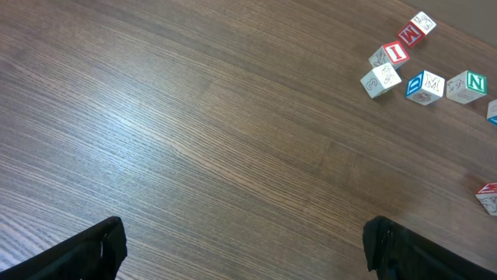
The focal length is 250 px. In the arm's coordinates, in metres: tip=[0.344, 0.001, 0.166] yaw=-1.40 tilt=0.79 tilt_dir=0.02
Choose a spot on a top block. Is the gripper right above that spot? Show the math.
Top block: at (422, 24)
Spot straight below the gripper: (221, 226)
Error right in the image ~ 0.271 m
Error up in the image ~ 0.272 m
Image right, in the arm's axes = (cos(yaw), sin(yaw)) = (cos(-1.40), sin(-1.40)) = (0.170, -0.985)
Image up, in the arm's axes = (-sin(yaw), cos(yaw)) = (0.985, 0.170)
Move = error right * image right + error up * image up = 0.271 * (0.170, -0.985) + 0.272 * (0.985, 0.170) = (0.314, -0.221) m
Target = tip + move = (0.344, 0.001) + (0.314, -0.221) = (0.658, -0.220) m
Distance to move = sqrt(0.314**2 + (-0.221)**2) = 0.384 m
Lined up (within 0.02 m)? 0.384 >= 0.02, so no
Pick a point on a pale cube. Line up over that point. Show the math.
Pale cube: at (380, 80)
Spot straight below the gripper: (221, 226)
Error right in the image ~ 0.192 m
Error up in the image ~ 0.175 m
Image right, in the arm's axes = (cos(yaw), sin(yaw)) = (cos(-1.40), sin(-1.40)) = (0.170, -0.985)
Image up, in the arm's axes = (-sin(yaw), cos(yaw)) = (0.985, 0.170)
Move = error right * image right + error up * image up = 0.192 * (0.170, -0.985) + 0.175 * (0.985, 0.170) = (0.205, -0.159) m
Target = tip + move = (0.344, 0.001) + (0.205, -0.159) = (0.549, -0.158) m
Distance to move = sqrt(0.205**2 + (-0.159)**2) = 0.259 m
Already lined up (within 0.02 m)? 0.259 >= 0.02, so no
